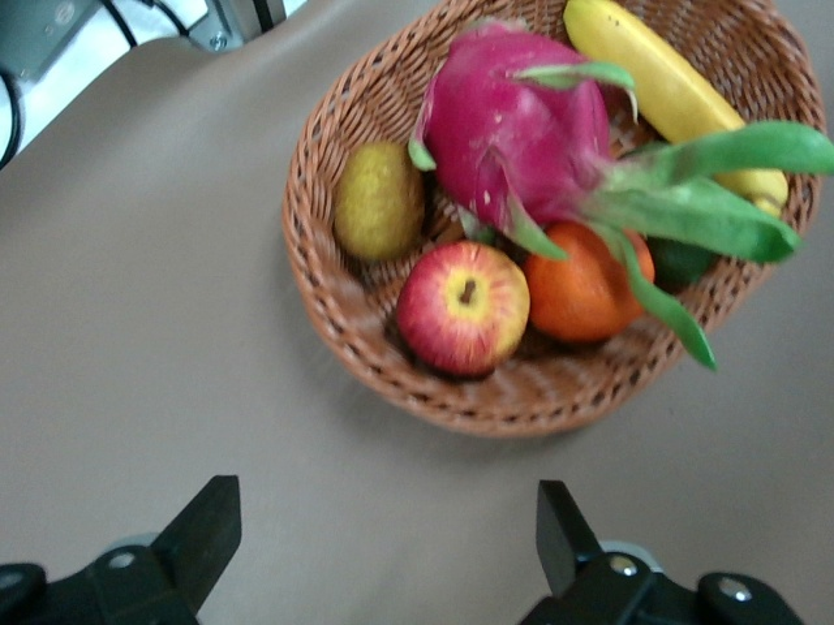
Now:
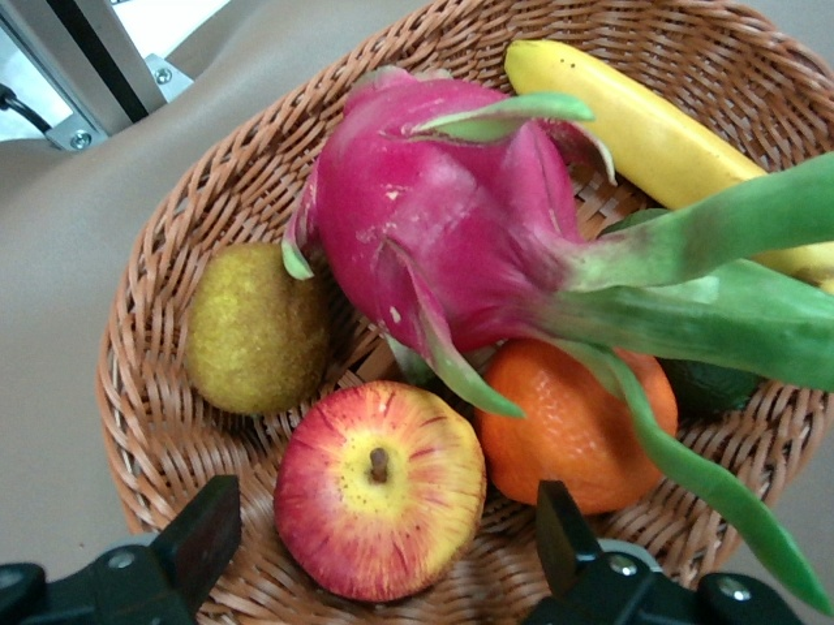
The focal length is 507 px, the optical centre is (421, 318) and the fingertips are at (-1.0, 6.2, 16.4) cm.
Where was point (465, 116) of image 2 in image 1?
[552, 71]
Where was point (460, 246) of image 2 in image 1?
[537, 157]
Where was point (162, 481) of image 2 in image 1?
[330, 291]
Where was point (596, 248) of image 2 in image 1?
[621, 165]
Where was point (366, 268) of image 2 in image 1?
[472, 165]
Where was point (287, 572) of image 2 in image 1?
[399, 353]
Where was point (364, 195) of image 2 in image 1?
[478, 117]
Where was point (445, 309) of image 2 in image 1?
[521, 196]
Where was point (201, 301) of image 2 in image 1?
[352, 178]
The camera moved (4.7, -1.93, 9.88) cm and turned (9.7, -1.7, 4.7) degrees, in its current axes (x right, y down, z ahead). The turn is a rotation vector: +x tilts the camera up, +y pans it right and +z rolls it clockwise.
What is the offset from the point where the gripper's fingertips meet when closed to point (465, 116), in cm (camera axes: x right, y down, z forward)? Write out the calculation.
Same point in image 1: (552, 71)
Lens distortion: small
With the camera's turn undone = (552, 71) rotated by (-9.7, 1.7, -4.7) degrees = (543, 159)
Disparity in x = 543 - 465 = 78 px
Pixels from centre = 543 - 421 = 122 px
Depth = (focal length × move right - pixels from centre × move ahead) / disparity = (507 × 4.7 - 122 × 9.88) / 78 = (2382.9 - 1205.36) / 78 = 1177.54 / 78 = 15.1 cm
Right of the camera = (x - centre x) × depth / focal length = (465 - 421) × 15.1 / 507 = 1.3 cm
Down from the camera = (y - centre y) × depth / focal length = (116 - 318) × 15.1 / 507 = -6.0 cm
From the fingertips = (right, down, depth) - fingertips = (1.3, -6.0, 15.1) - (-1.0, 6.2, 16.4) = (2.3, -12.2, -1.3) cm
Is that point where the fingertips would close? no
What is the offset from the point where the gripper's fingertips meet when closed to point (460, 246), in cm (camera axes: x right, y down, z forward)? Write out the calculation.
Same point in image 1: (537, 157)
Lens distortion: small
With the camera's turn undone = (537, 157) rotated by (-9.7, 1.7, -4.7) degrees = (538, 238)
Disparity in x = 538 - 460 = 78 px
Pixels from centre = 538 - 421 = 117 px
Depth = (focal length × move right - pixels from centre × move ahead) / disparity = (507 × 4.7 - 117 × 9.88) / 78 = (2382.9 - 1155.96) / 78 = 1226.94 / 78 = 15.7 cm
Right of the camera = (x - centre x) × depth / focal length = (460 - 421) × 15.7 / 507 = 1.2 cm
Down from the camera = (y - centre y) × depth / focal length = (246 - 318) × 15.7 / 507 = -2.2 cm
From the fingertips = (right, down, depth) - fingertips = (1.2, -2.2, 15.7) - (-1.0, 6.2, 16.4) = (2.2, -8.4, -0.7) cm
Is that point where the fingertips would close? no
